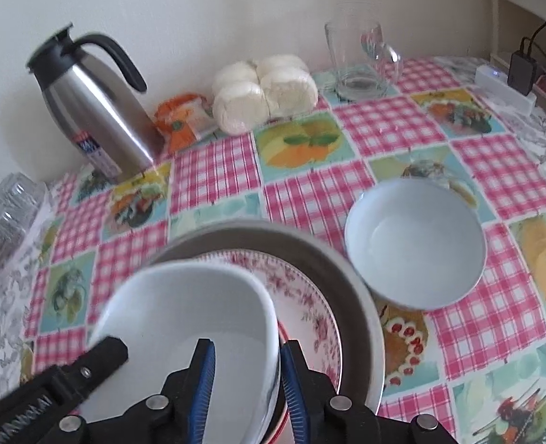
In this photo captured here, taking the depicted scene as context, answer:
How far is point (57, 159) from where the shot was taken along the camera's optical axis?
54.2 cm

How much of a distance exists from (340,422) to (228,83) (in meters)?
0.41

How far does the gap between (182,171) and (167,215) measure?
7.8 centimetres

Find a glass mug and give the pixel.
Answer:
[357, 60]

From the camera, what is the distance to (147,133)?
1.415 feet

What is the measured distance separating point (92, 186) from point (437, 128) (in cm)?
57.3

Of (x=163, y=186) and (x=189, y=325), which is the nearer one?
(x=189, y=325)

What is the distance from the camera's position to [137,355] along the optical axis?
14.1 centimetres

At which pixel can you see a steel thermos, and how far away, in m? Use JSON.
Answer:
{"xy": [96, 107], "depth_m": 0.344}

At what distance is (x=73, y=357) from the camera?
0.27 m

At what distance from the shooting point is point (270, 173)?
35.0 cm

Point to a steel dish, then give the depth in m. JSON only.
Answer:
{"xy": [362, 316], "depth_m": 0.173}

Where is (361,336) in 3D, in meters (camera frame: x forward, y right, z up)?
(0.165, 0.056, -0.069)

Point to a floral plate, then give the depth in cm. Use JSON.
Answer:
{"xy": [309, 316], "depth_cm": 19.7}

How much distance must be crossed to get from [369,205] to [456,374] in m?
0.16

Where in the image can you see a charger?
(523,69)

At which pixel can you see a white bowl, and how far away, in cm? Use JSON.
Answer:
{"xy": [181, 316], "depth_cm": 15.6}

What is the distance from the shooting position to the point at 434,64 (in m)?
0.42

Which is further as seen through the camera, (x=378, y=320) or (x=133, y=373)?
(x=378, y=320)

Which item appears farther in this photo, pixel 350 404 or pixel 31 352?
pixel 31 352

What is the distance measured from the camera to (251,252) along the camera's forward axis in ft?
0.75

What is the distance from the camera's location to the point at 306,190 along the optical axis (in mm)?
321

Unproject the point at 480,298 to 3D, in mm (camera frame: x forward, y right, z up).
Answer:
(205, 187, -58)
